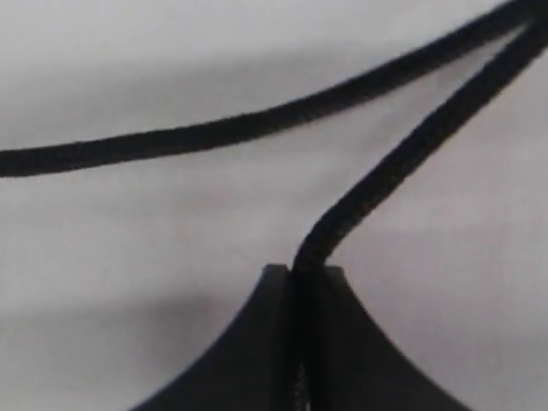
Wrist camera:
Prompt: How far off is the surface at (470, 77) from whoever took this picture?
Response: roughly 137 millimeters

Prompt: Could you estimate how far the surface at (108, 305) is from the camera?
Response: roughly 159 millimeters

Prompt: I want to know how far the surface at (383, 138) is from the camera.
Response: roughly 143 millimeters

Prompt: What depth does the camera see the surface at (283, 160) at?
Response: roughly 145 millimeters

Prompt: what depth is the surface at (56, 68) at
Response: roughly 138 millimeters

